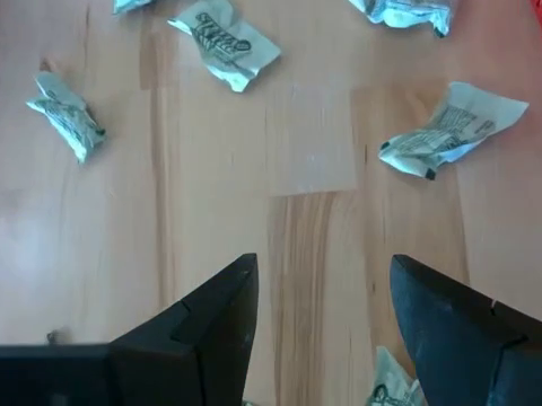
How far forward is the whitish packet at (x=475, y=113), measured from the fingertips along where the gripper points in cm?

6.3

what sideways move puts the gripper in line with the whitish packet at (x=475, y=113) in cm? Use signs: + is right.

+6.8

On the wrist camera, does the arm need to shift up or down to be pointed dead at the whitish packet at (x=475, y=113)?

up

